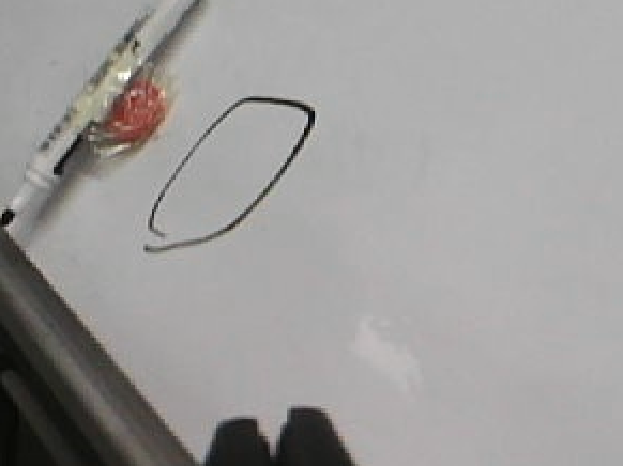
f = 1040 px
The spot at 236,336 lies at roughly 38.0 cm from the camera.
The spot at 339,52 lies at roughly 40.8 cm from the camera.
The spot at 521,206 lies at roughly 34.6 cm from the camera.
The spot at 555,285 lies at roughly 33.0 cm from the camera.
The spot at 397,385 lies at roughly 34.3 cm from the camera.
